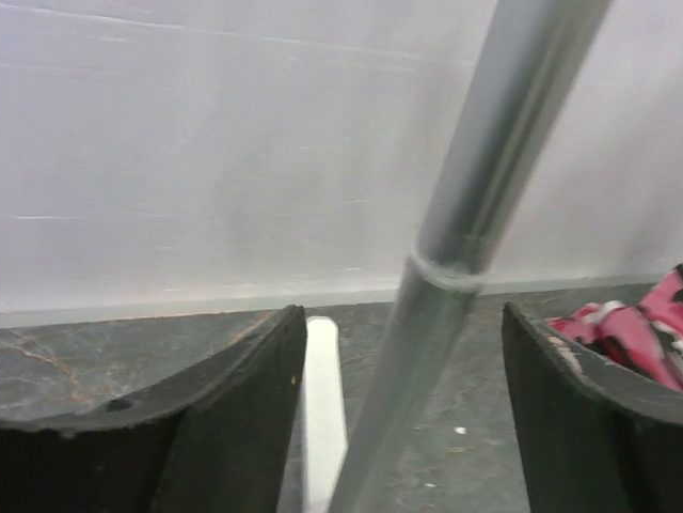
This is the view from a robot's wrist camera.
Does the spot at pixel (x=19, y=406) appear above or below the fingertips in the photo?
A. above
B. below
B
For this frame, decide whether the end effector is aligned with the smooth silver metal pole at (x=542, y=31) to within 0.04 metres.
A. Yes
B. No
B
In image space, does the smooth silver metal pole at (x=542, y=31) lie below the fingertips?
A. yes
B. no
B
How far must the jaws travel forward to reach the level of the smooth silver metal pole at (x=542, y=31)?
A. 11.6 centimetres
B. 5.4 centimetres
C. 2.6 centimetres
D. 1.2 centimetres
D
